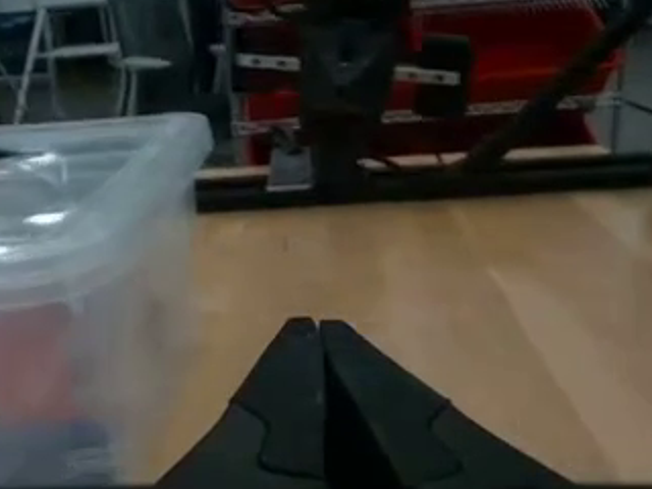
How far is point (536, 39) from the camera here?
7.066 ft

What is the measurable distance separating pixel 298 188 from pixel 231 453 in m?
0.667

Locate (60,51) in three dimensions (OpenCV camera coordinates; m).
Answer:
(-1.895, -1.370, 4.502)

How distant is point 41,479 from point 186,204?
0.165 m

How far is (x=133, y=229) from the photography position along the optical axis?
0.259m

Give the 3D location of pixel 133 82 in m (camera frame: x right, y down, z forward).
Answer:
(-0.949, -0.794, 3.147)

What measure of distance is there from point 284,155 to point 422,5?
1383mm

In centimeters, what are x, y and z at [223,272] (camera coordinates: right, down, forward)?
(-9.2, 2.4, 57.4)

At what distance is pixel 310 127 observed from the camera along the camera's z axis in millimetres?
714

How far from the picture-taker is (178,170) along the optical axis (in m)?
0.331

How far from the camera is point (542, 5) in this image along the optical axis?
209.6 centimetres

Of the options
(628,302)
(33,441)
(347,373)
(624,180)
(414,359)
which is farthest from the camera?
(624,180)

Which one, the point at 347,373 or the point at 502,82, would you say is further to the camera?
the point at 502,82

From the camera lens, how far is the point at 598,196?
0.717 meters

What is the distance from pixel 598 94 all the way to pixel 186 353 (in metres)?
1.899

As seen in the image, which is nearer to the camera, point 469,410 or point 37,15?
point 469,410

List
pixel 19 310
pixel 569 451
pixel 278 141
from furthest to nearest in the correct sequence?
pixel 278 141 > pixel 569 451 > pixel 19 310

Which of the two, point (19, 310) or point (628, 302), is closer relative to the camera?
point (19, 310)

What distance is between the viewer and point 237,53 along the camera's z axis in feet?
1.730

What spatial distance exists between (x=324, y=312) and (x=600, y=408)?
19.7 centimetres

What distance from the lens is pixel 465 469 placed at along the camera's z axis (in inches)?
2.45

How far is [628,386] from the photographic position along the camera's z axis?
403mm

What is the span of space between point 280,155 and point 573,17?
166.6 cm
